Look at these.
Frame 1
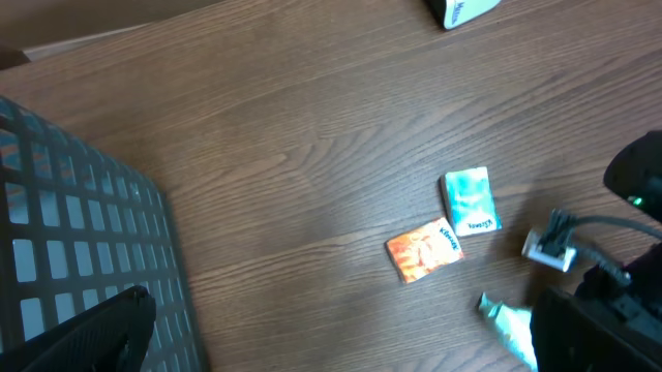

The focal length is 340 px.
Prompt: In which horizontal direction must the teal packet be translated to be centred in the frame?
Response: left

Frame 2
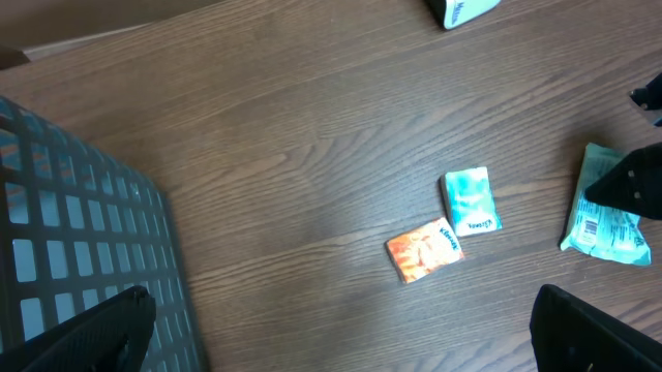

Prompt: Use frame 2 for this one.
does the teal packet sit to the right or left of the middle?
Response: right

